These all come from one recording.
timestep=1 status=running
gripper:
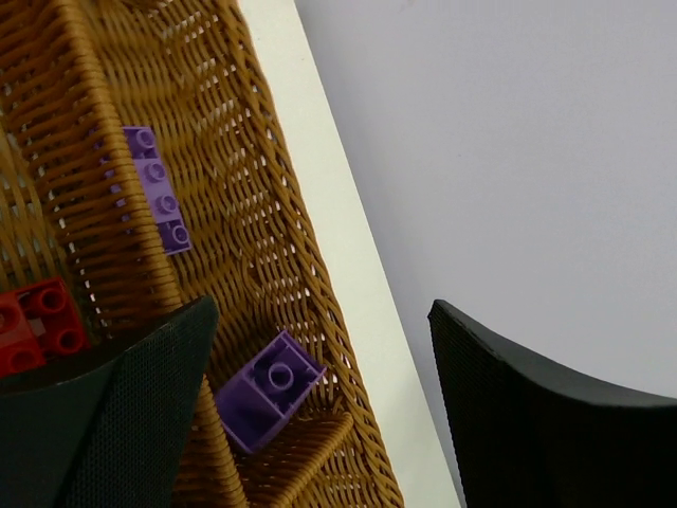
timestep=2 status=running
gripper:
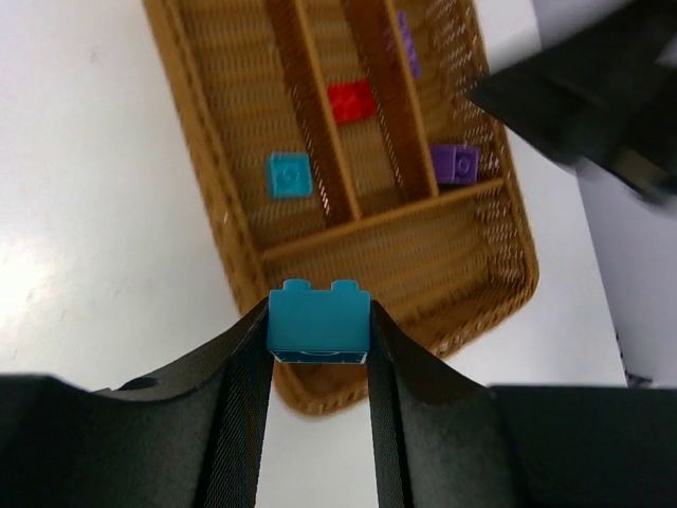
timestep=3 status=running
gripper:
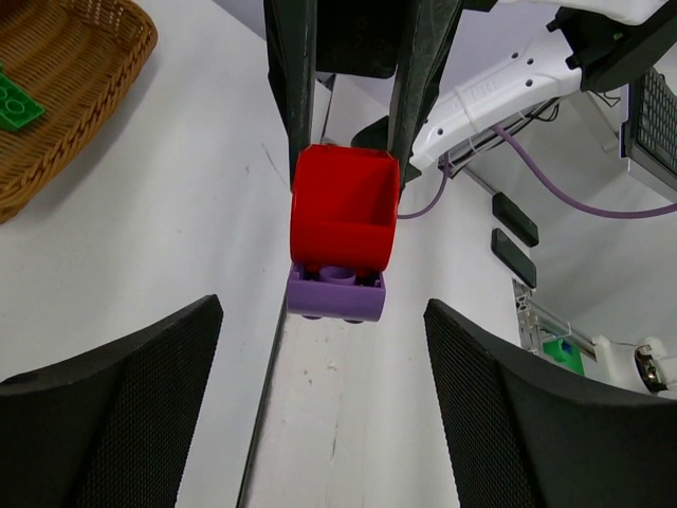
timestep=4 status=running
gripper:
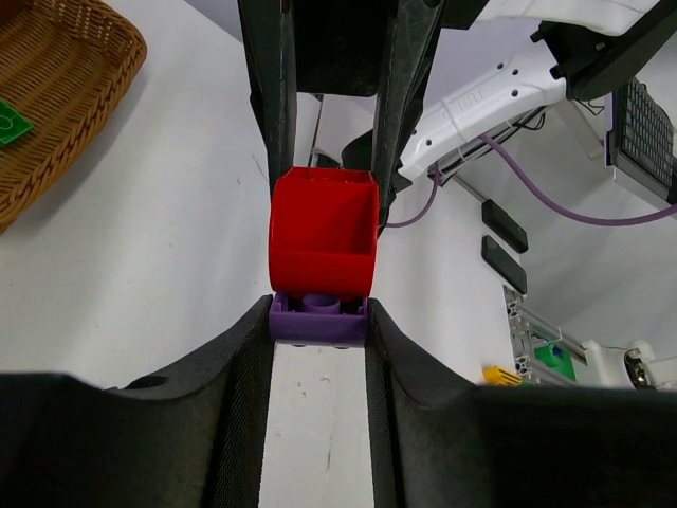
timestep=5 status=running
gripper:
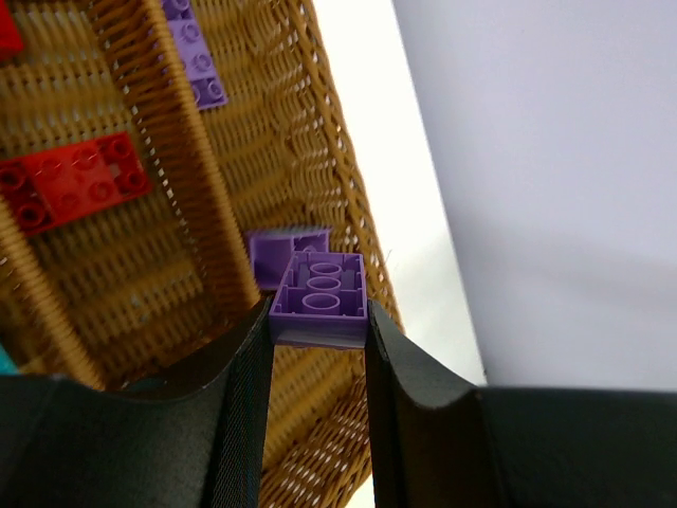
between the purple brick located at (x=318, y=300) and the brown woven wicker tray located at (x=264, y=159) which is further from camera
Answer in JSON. {"value": "brown woven wicker tray"}
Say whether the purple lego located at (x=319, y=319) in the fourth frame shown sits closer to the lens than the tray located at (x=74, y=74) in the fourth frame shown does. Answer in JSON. {"value": true}
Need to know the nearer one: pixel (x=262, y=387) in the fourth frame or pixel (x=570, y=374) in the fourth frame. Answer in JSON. {"value": "pixel (x=262, y=387) in the fourth frame"}
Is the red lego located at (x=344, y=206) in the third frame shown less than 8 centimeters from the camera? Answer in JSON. {"value": false}
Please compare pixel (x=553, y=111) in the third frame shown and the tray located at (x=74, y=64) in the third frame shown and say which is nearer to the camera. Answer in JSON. {"value": "tray located at (x=74, y=64) in the third frame shown"}
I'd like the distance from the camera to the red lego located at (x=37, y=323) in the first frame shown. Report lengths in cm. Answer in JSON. {"value_cm": 14.6}
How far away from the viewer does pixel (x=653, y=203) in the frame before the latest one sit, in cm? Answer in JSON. {"value_cm": 65.4}
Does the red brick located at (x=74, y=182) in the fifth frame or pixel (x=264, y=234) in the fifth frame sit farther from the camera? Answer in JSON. {"value": "pixel (x=264, y=234) in the fifth frame"}
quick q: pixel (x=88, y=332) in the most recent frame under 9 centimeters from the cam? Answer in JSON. {"value": false}
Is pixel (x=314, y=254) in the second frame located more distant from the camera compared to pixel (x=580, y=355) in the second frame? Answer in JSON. {"value": false}
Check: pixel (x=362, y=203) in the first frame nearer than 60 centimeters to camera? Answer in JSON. {"value": true}
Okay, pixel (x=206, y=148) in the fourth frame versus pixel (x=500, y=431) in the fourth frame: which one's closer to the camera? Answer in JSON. {"value": "pixel (x=500, y=431) in the fourth frame"}
